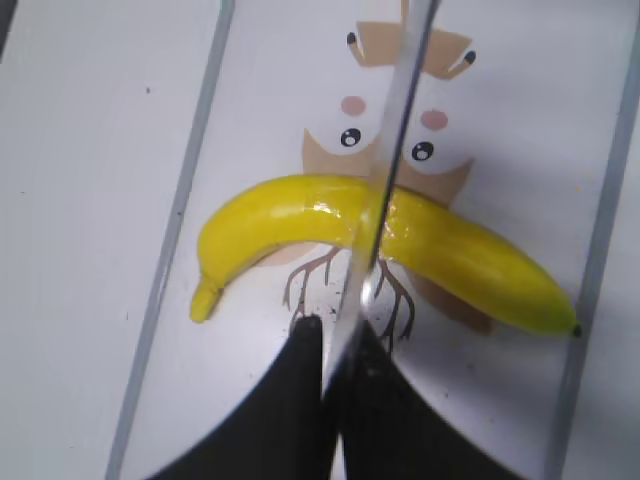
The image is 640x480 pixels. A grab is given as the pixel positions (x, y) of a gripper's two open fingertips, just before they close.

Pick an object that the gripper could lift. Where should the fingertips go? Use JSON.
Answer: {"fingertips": [[242, 177], [286, 273]]}

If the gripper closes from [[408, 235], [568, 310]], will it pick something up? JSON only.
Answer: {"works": false, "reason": "too_narrow"}

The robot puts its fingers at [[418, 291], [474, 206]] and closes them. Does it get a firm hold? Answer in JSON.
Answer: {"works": true}

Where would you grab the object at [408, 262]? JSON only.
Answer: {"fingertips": [[446, 317], [505, 214]]}

